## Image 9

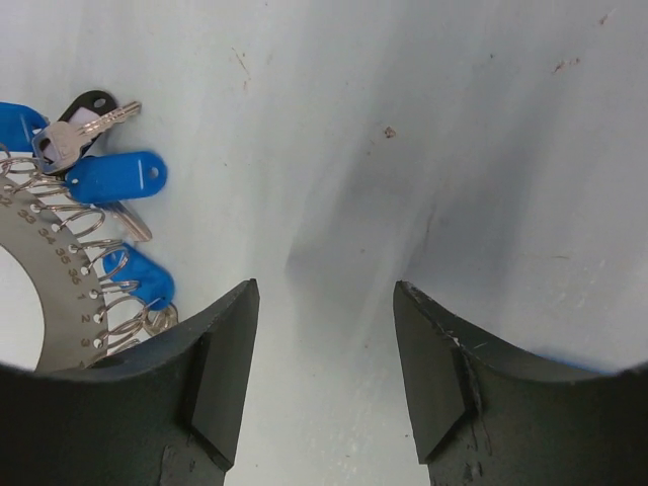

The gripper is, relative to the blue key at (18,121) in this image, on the right.
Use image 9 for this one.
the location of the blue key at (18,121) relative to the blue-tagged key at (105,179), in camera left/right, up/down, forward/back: 3.5 cm to the left, 2.5 cm up and 0.7 cm back
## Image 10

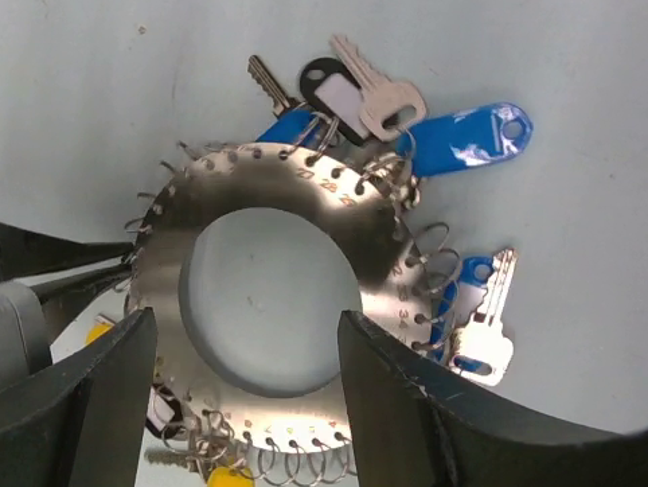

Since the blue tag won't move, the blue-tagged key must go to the left in the image to meet it.
